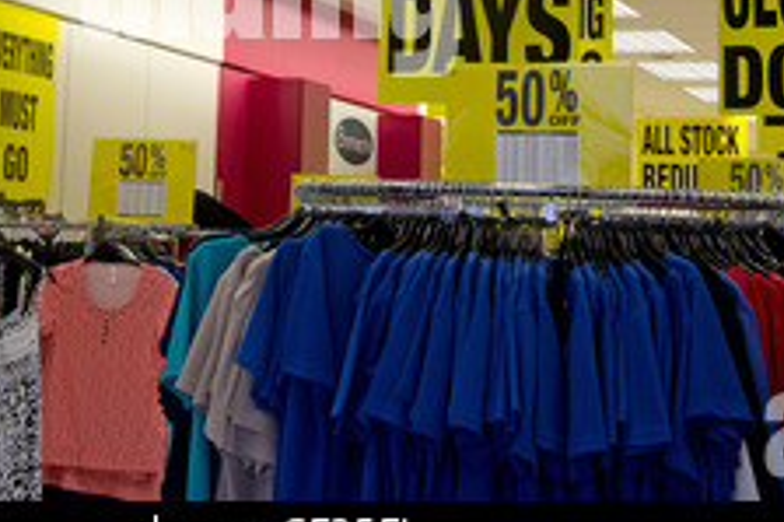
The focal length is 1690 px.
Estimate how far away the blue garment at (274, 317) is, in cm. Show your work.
Opposite edges: (287, 240), (260, 409)
True span ~ 32.5 cm
Apparent span = sqrt((287 - 260)**2 + (409 - 240)**2) = 171 px
Distance from the camera = focal length * true span / apparent span = 1690 * 32.5 / 171 = 321.2 cm
